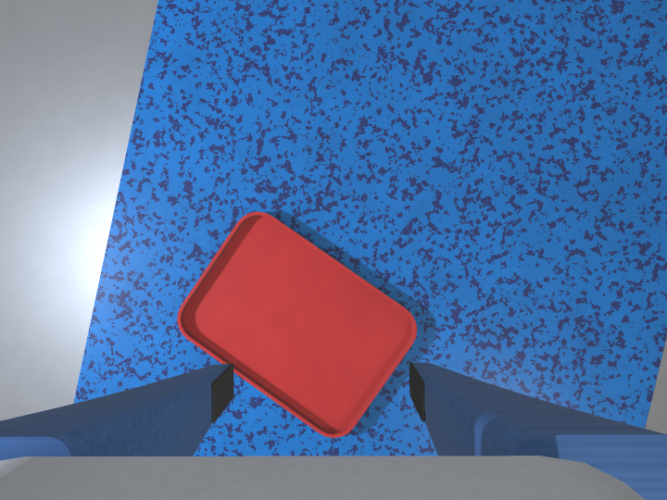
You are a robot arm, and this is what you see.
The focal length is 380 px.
I want to know how far the tray seen at 296,324 is from the camera. (in millimeters) Reply in plain English.

I'd say 345 millimetres.

Point 595,222 is less than 200 millimetres from camera, true? Return a boolean.

false

What depth does the camera see point 491,6 at? (in millimeters) Reply in plain English.

About 337 millimetres.

Let me know the depth of point 176,93. (in millimeters) Reply in plain English.

352 millimetres or so.

Quick check: how far is the tray seen at 296,324 from point 193,146? (in millimeters) Reply in plain English.

I'd say 192 millimetres.

200 millimetres — is point 137,373 closer than that to the camera? Return a boolean.

false

Which has the larger depth value, point 36,285 or point 193,146? Reply in plain English.

It's point 36,285.

Is the separation between point 72,218 and the camera under 2000 millimetres? Return a boolean.

true

